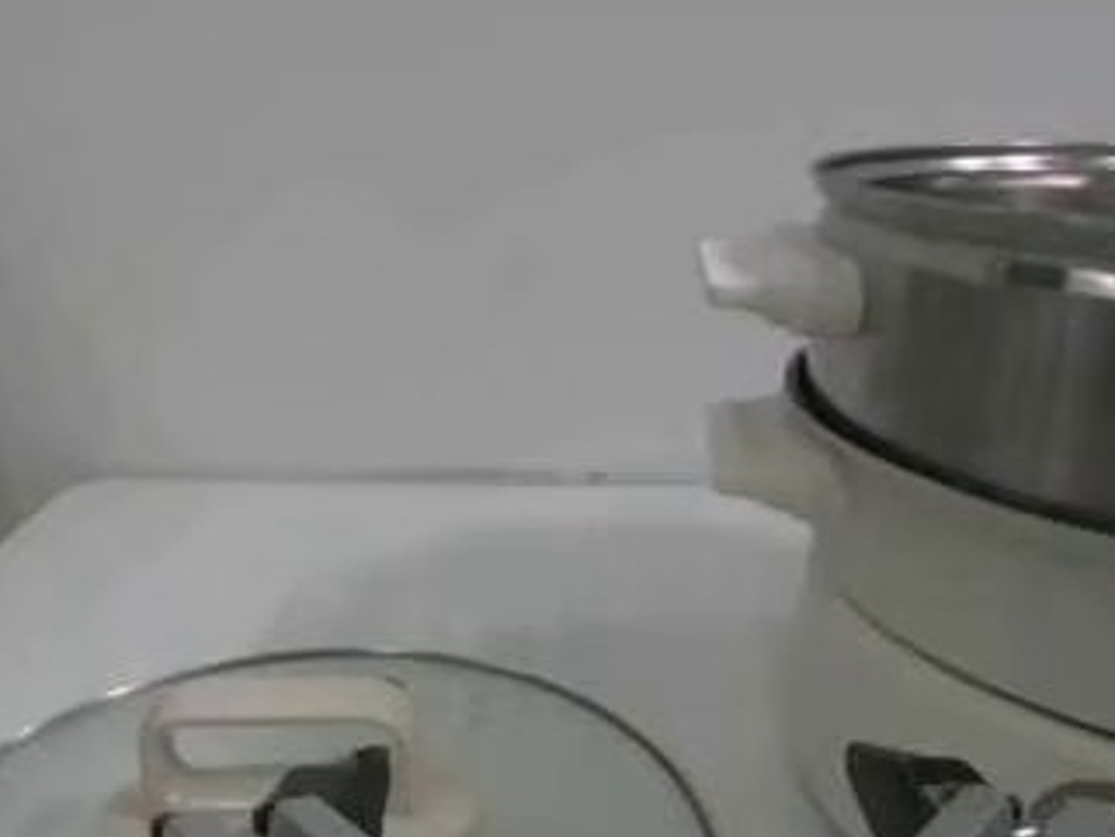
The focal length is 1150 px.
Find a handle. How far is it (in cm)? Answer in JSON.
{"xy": [779, 279], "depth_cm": 34.0}
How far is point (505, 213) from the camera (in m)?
0.67
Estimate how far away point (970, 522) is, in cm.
30.5
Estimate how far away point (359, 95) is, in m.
0.65
